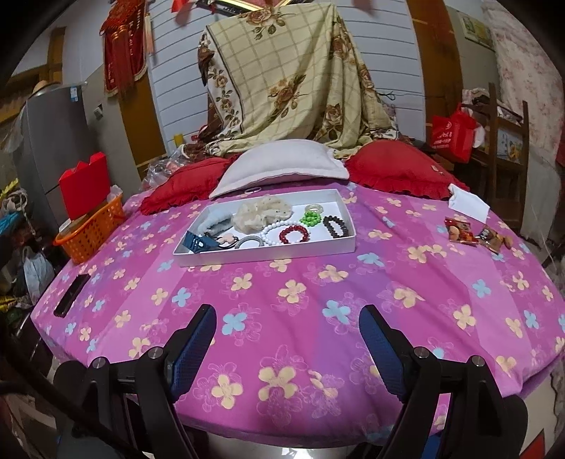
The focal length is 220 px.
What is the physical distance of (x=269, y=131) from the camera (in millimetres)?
1002

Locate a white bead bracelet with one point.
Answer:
[274,231]

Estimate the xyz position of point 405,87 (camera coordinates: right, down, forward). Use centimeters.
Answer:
(72.8, -98.8, 88.2)

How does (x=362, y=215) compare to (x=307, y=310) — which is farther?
(x=362, y=215)

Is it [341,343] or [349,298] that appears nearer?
[341,343]

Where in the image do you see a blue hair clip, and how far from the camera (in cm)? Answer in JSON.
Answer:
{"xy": [198, 242], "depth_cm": 36.4}

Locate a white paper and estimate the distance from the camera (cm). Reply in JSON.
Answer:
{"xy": [468, 205], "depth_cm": 39.4}

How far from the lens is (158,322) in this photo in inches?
11.34

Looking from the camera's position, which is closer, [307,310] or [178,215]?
[307,310]

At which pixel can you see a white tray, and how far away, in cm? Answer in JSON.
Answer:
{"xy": [268, 253], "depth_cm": 36.1}

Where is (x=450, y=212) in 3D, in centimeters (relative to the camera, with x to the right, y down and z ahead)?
(40.0, -9.2, 40.7)

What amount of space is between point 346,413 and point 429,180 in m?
0.568

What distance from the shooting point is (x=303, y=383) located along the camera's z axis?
0.196 metres

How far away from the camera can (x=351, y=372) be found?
0.196 metres

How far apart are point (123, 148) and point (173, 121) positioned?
53.2 centimetres

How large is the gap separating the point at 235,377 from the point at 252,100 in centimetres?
123.1

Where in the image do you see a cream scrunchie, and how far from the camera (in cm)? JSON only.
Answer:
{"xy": [263, 214], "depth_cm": 44.5}

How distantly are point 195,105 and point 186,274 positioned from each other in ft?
4.191

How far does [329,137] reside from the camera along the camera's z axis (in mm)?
1038

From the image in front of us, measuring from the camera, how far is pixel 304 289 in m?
0.305

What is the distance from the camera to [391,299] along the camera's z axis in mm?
261

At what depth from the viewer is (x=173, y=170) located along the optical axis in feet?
3.350

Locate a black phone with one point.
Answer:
(71,295)
